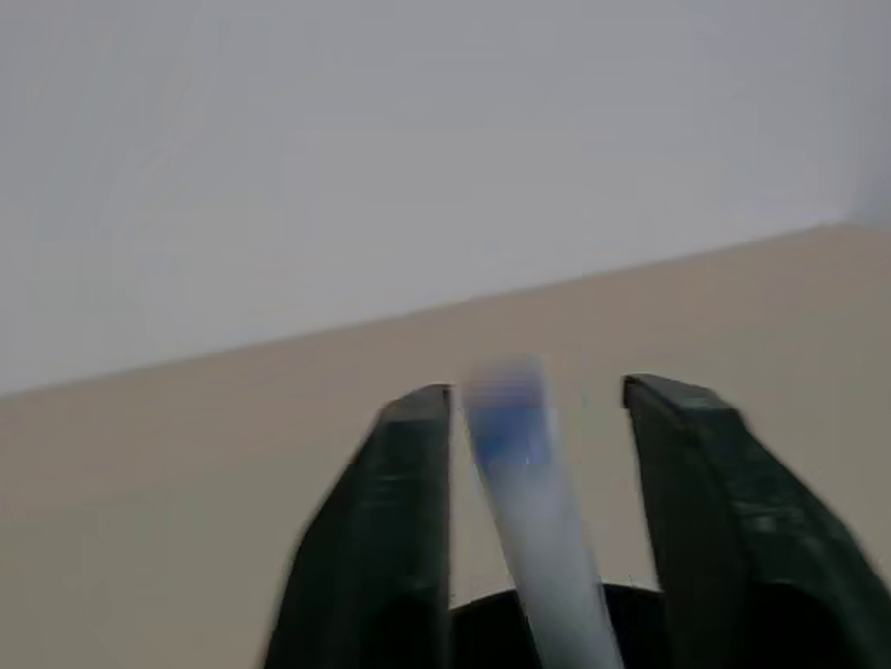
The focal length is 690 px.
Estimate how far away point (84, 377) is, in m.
0.536
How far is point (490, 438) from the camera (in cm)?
10.7
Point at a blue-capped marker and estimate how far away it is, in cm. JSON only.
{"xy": [525, 482], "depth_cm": 11.0}
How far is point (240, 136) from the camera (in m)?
0.535
